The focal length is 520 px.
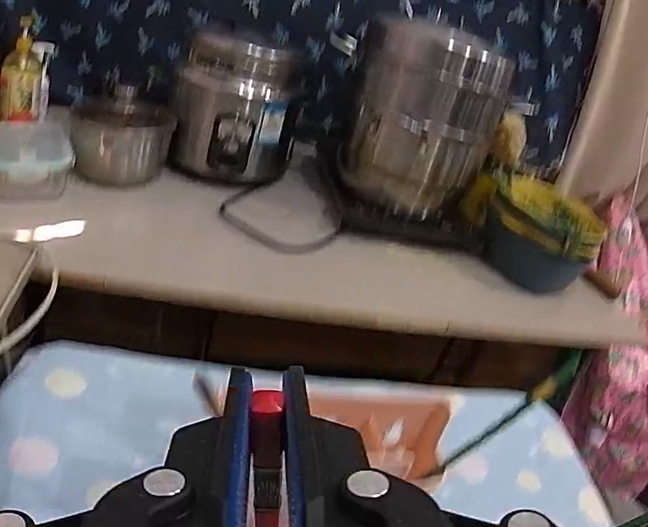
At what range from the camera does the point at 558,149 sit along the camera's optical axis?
45.27 inches

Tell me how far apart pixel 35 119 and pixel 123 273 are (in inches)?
18.92

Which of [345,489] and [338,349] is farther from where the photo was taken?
[338,349]

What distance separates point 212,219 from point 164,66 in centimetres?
47.0

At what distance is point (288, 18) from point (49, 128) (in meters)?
0.546

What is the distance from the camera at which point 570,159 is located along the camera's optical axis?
1148 mm

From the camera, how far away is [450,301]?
0.789 m

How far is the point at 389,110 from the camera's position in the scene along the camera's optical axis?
81.3 cm

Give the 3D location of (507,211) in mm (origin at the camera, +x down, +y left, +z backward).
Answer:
(-89, -323, -870)

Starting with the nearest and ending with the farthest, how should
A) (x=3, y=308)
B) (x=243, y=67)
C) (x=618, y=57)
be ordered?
1. (x=3, y=308)
2. (x=243, y=67)
3. (x=618, y=57)

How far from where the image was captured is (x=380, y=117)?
32.53 inches

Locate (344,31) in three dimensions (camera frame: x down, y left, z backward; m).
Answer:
(-0.500, -0.053, -1.050)

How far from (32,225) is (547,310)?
0.841 meters

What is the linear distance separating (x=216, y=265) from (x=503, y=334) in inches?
17.54

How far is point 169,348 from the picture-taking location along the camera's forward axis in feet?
2.620

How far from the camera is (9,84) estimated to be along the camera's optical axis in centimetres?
79.5

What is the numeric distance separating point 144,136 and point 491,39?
83.3 centimetres

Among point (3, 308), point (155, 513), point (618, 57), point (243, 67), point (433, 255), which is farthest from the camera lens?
point (618, 57)

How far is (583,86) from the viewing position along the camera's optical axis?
1.114m

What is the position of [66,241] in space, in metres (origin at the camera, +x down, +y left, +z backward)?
(-0.028, 0.347, -0.641)

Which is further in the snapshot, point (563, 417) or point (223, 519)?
point (563, 417)

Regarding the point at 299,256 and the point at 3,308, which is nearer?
the point at 3,308

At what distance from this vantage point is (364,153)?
0.874m
